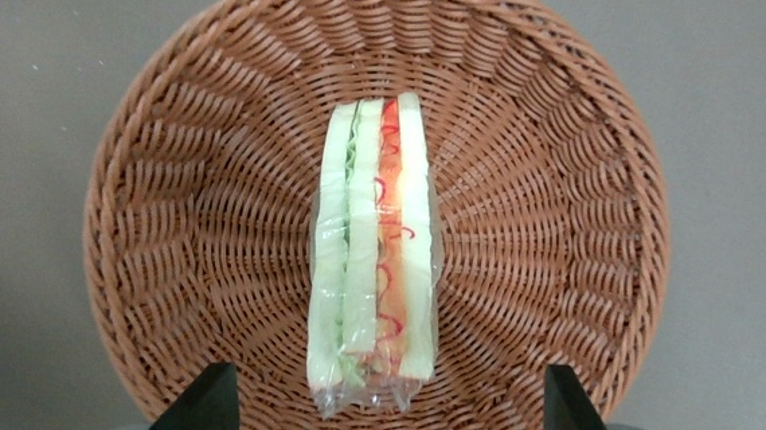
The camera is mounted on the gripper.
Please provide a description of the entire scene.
A round, reddish-brown woven basket rests on a plain grey surface and is viewed from above. Inside it lies a sandwich in clear wrapping, with pale bread and layers of green and orange-red filling. Two dark gripper tips are visible at the lower edge of the picture.
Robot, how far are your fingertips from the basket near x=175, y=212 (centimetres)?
19
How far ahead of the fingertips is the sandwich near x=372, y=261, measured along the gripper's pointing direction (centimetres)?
5
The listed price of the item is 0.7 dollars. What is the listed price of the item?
The listed price is 0.7 dollars.
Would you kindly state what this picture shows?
The picture shows a wrapped sandwich lying in a round woven basket on a grey surface.
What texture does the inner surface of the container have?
It has a woven, wicker-like texture.
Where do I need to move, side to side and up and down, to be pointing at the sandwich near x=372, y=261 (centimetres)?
1 to the left, then 2 up
